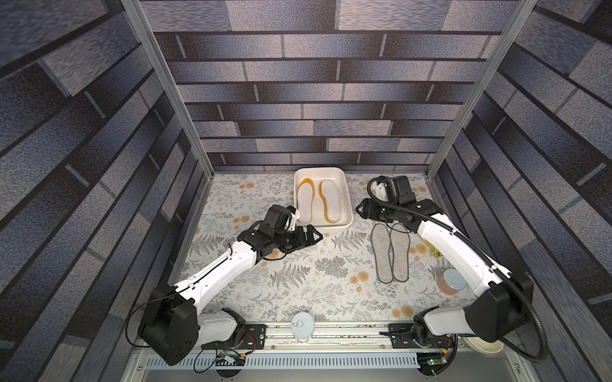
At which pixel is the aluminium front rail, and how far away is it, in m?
(351, 335), 0.773 m
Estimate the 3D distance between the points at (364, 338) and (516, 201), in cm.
67.1
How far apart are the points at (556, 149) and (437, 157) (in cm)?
53.8
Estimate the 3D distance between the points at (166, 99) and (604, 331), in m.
1.466
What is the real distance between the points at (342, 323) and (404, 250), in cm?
38.4
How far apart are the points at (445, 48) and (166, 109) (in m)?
1.067
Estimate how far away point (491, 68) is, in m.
0.833
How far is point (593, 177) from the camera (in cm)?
54.5
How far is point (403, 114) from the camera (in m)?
1.026
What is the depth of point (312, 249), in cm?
95.3
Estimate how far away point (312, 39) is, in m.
0.807
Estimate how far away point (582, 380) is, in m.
0.577
